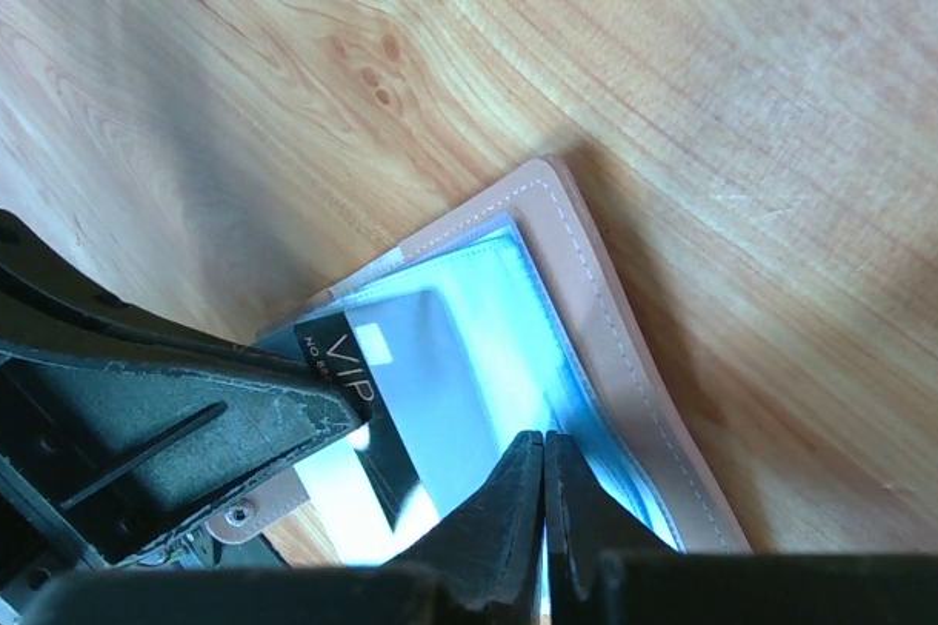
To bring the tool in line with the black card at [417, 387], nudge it left.
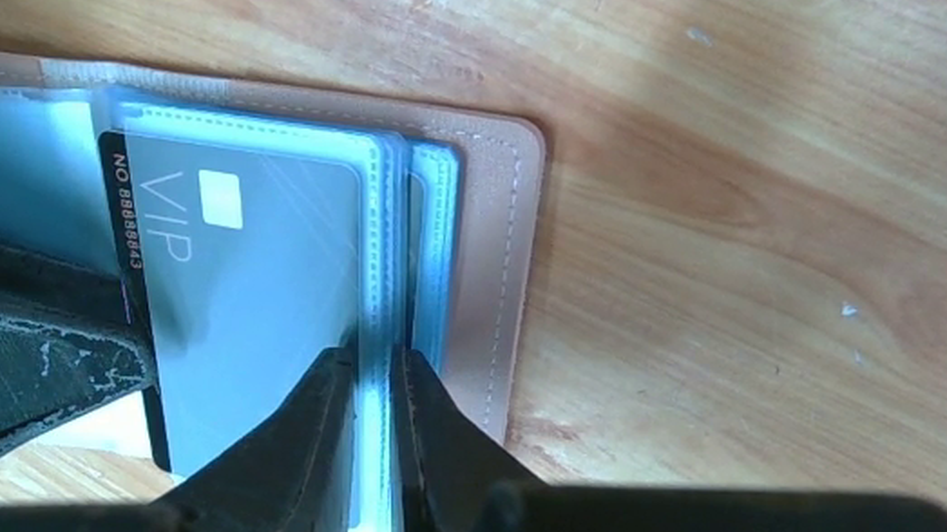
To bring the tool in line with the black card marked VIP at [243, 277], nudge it left.
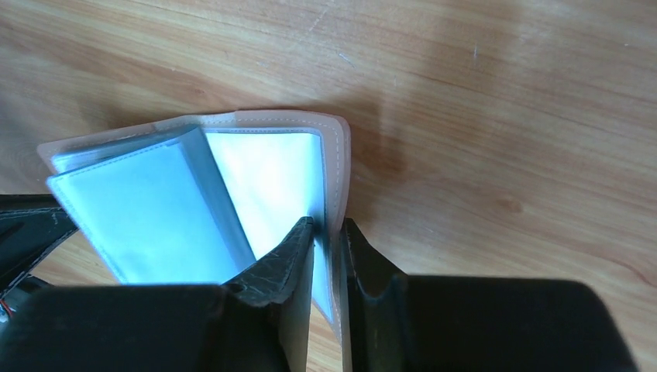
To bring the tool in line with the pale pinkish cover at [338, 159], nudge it right.
